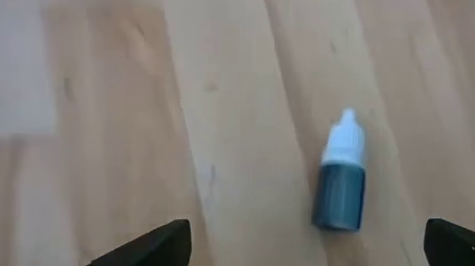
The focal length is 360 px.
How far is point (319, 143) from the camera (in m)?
0.151
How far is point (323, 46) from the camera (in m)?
0.161
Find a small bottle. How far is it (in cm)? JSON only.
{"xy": [342, 170], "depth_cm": 13.4}
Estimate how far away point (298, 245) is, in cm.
14.0
